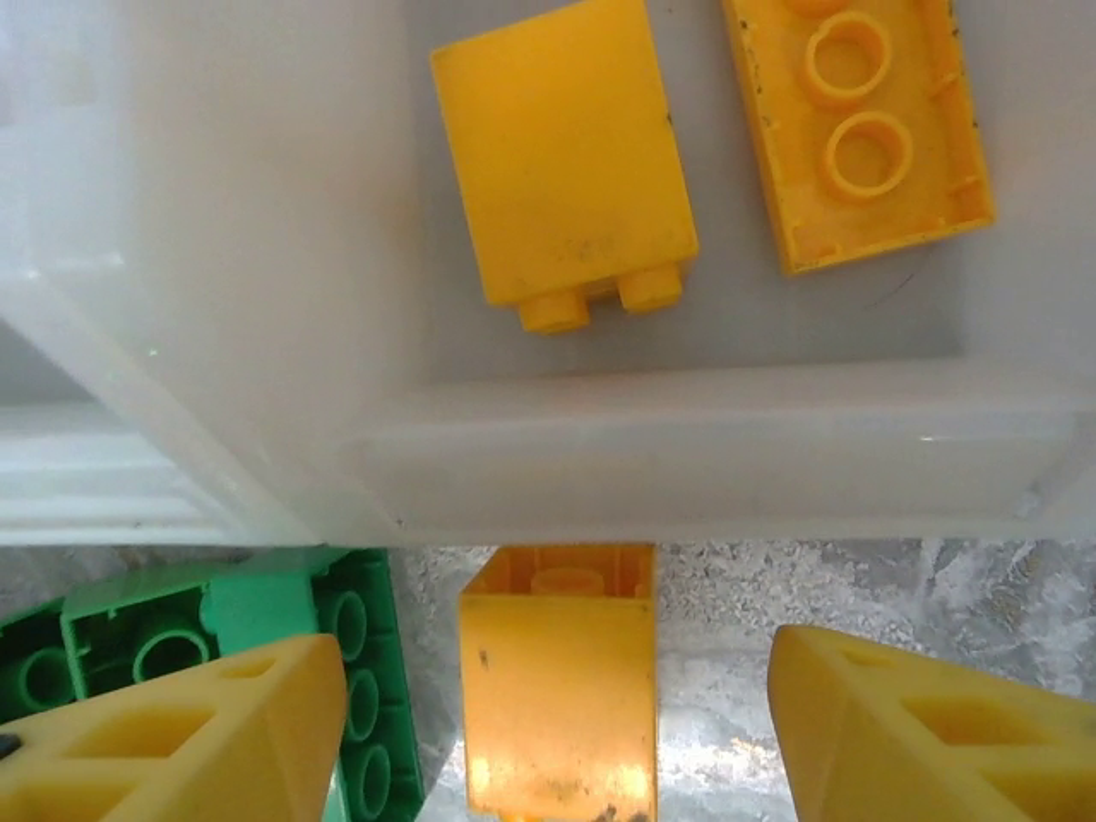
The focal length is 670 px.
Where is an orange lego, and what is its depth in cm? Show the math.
Position in the image: (557, 620)
Edge pixels: (462, 686), (654, 682)
Size in pixels = sqrt((654 - 462)^2 + (686 - 682)^2) = 192 px
Physical size: about 3.1 cm
Distance from the camera = focal length * physical size / size in pixels = 670 * 3.1 / 192 = 10.8 cm
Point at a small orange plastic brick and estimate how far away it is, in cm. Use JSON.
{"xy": [853, 84], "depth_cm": 10.6}
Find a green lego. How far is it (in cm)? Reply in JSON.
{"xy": [36, 680], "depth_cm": 13.9}
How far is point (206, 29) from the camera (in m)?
0.070
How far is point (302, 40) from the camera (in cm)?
8.8
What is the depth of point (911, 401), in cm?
8.2
